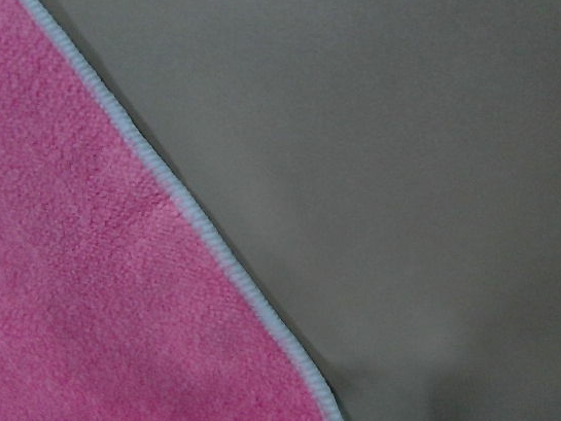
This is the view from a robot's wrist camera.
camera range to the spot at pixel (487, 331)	14.6 centimetres
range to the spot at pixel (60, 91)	17.3 centimetres
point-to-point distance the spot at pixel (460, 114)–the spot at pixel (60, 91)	13.9 centimetres
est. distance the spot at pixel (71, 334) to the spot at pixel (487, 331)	15.6 centimetres
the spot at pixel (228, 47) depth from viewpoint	15.3 centimetres
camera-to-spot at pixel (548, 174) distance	13.3 centimetres
